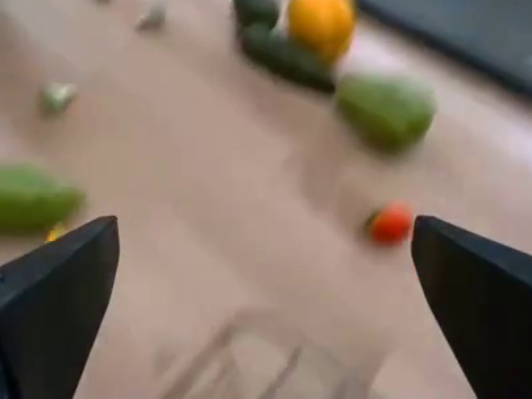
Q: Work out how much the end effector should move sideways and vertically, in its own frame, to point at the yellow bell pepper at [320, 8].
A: Right by 8.5 cm, up by 4.8 cm
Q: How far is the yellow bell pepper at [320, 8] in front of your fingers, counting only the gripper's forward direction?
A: Around 40.5 cm
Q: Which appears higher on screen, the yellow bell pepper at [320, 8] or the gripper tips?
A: The yellow bell pepper at [320, 8]
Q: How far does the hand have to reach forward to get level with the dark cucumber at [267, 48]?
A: Around 40.6 cm
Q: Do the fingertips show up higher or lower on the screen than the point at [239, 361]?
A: Higher
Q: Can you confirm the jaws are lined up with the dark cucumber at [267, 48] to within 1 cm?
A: No
